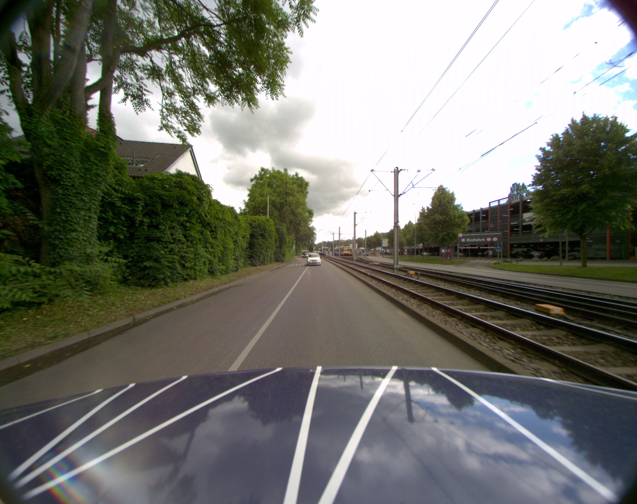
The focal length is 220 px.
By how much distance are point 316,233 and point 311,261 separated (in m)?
53.7

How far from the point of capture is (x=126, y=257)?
782 centimetres

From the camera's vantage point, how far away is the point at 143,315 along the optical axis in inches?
227

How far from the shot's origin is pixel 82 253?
18.5 feet

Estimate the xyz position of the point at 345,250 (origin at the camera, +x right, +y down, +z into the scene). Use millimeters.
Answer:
(9102, -1403, 79165)

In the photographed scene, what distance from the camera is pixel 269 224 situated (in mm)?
21081

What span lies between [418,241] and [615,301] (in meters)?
45.5

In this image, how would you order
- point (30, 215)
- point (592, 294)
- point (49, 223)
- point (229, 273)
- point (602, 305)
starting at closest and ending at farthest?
point (49, 223), point (30, 215), point (602, 305), point (592, 294), point (229, 273)

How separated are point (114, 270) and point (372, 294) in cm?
810

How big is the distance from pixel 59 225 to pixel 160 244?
3.23m

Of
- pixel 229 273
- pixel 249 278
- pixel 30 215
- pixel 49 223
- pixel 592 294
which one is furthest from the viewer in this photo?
pixel 249 278

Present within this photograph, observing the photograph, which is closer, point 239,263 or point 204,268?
point 204,268

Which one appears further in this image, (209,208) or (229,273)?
(229,273)

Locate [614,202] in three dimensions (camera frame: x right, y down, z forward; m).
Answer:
(21.79, -3.86, 16.56)

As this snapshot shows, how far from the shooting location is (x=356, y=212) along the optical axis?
32.8 m

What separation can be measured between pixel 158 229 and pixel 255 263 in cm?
1250

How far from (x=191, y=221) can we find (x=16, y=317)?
5220 millimetres

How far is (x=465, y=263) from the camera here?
32.7 meters

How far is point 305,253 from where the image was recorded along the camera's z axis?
6965 centimetres

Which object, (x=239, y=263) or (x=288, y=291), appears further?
(x=239, y=263)

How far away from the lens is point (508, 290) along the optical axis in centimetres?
909

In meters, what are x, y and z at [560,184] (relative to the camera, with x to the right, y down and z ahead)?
(18.68, -5.39, 17.37)

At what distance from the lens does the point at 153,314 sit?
19.8ft
